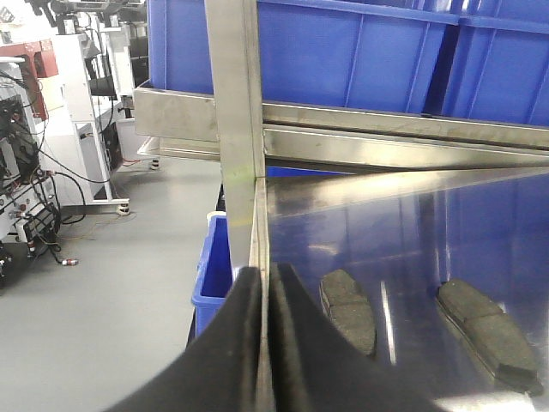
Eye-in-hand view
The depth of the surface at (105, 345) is 1.44 metres.
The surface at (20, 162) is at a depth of 1.82 metres.
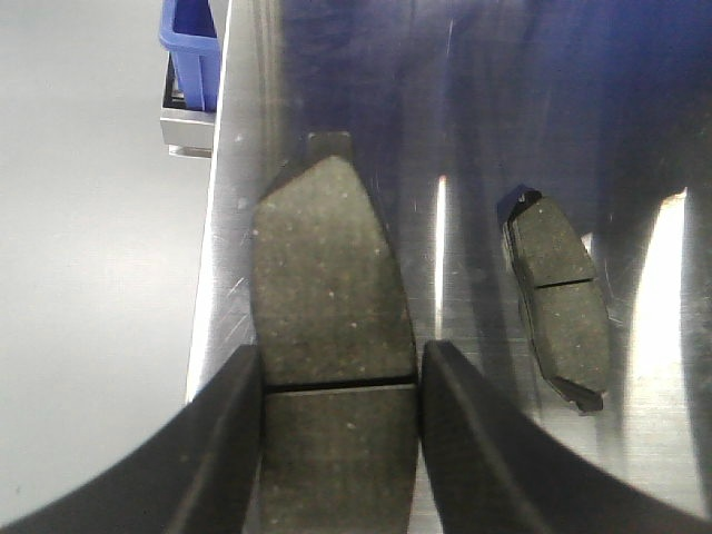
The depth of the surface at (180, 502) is 0.06 metres.
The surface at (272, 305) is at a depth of 0.12 metres.
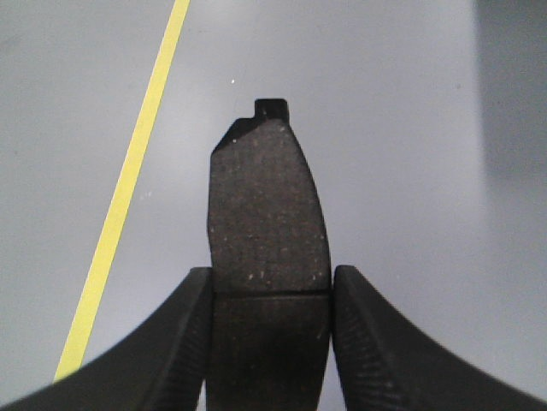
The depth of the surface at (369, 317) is 0.09 metres.
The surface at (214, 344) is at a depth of 0.11 metres.
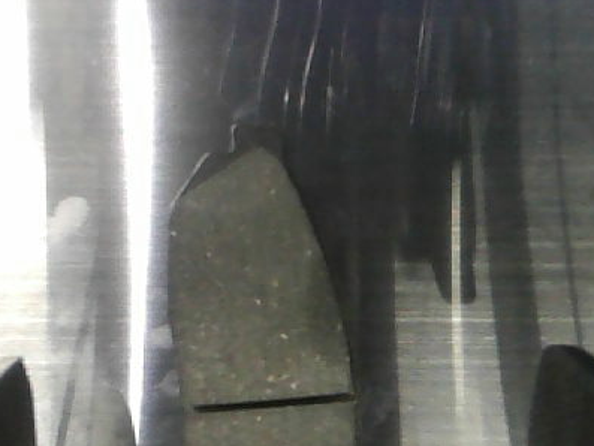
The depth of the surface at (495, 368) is 0.15 metres.
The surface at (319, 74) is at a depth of 0.16 metres.
